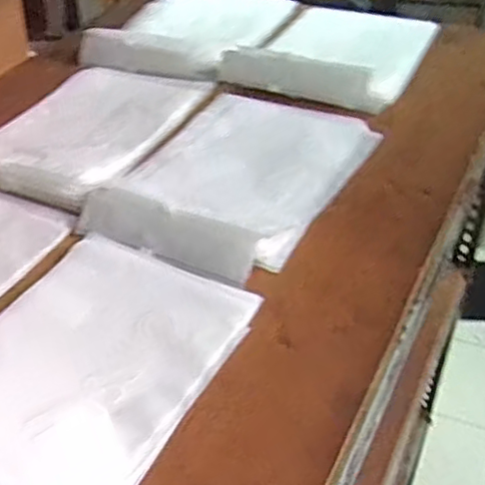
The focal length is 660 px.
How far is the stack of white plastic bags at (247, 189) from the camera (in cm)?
64.4
